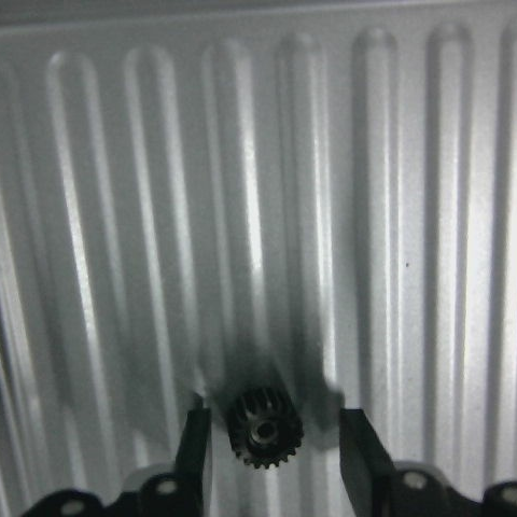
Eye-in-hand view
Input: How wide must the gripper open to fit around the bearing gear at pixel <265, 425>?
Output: 2.1 cm.
